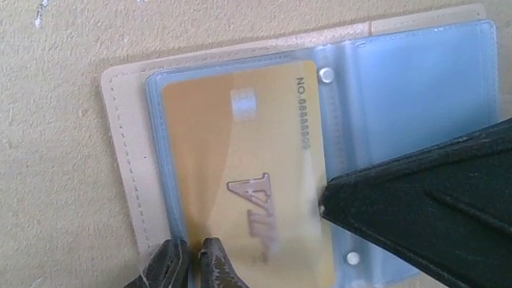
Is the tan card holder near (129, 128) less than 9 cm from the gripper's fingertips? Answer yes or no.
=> yes
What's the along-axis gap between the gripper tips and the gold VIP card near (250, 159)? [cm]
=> 2.7 cm
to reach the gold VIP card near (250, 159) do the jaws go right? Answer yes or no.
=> yes
